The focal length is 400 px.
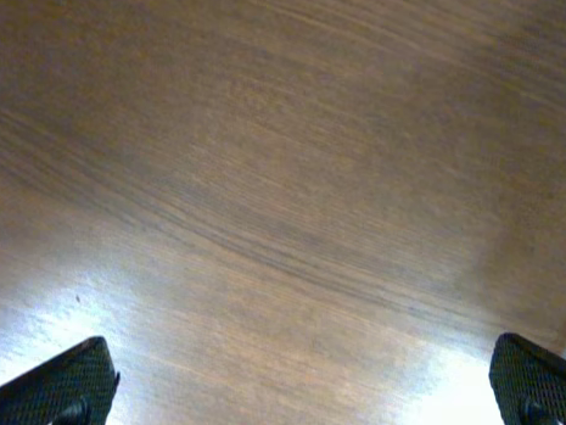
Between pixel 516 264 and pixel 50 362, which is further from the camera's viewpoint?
pixel 516 264

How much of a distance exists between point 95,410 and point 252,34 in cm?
22.3

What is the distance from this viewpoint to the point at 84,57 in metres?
0.27

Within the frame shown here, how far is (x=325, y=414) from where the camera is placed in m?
0.31

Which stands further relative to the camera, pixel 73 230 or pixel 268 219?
pixel 73 230

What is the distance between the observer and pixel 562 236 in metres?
0.25

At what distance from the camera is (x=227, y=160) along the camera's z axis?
0.882 ft

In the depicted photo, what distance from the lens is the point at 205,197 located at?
0.28 m

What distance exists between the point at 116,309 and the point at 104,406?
9.06 inches

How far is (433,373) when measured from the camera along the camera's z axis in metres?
0.29

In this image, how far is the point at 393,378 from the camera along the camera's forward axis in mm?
291

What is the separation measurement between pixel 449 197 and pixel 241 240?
5.69 inches

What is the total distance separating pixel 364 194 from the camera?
0.26m

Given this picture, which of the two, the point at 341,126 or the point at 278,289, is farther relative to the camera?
the point at 278,289

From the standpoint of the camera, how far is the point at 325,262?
0.908 feet

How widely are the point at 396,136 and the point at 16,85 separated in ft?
0.84

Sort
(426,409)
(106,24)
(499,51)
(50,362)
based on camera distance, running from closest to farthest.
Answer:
(50,362) < (499,51) < (106,24) < (426,409)

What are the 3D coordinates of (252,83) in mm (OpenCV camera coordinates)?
(-19, -82, 255)

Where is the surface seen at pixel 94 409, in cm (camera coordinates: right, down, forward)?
(-4.2, 4.4, 8.9)

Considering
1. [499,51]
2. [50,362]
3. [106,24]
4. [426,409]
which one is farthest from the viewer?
[426,409]

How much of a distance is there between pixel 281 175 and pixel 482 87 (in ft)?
0.45

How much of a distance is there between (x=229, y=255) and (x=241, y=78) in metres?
0.12

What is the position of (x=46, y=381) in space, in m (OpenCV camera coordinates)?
(-0.043, 0.031, 0.074)
